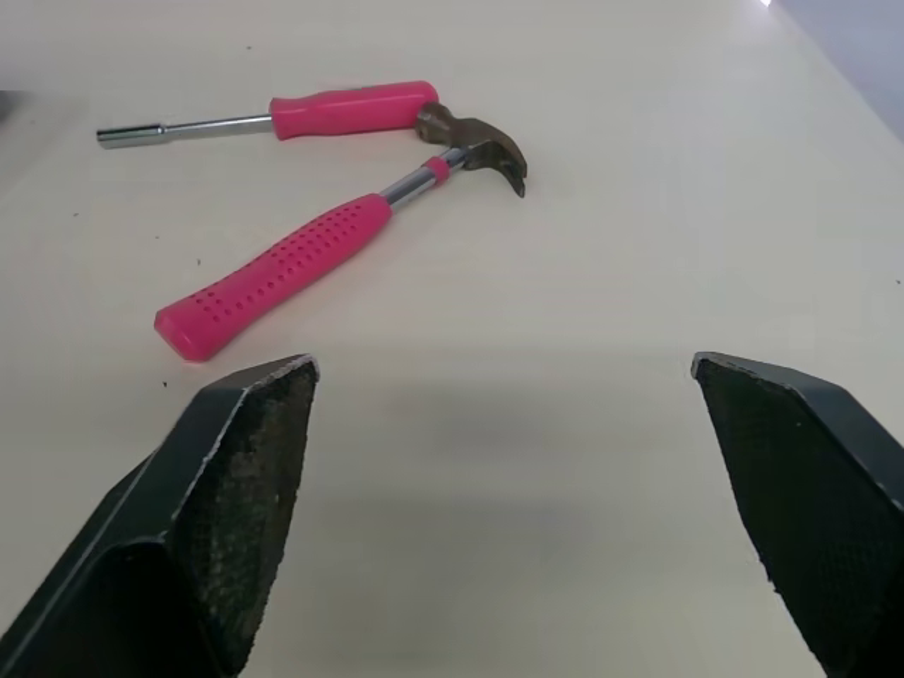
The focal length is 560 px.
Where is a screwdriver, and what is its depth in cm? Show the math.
Location: (384, 106)
Edges: (96, 136), (428, 102)
Size in the image = sqrt((428 - 96)^2 + (136 - 102)^2) = 334 px
Actual size: about 16.4 cm
Depth = focal length * actual size / size in the image = 560 * 16.4 / 334 = 27.5 cm
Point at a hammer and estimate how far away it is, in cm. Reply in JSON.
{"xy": [205, 321], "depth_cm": 18.7}
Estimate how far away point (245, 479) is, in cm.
6.9
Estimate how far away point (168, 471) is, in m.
0.060
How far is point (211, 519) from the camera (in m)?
0.061
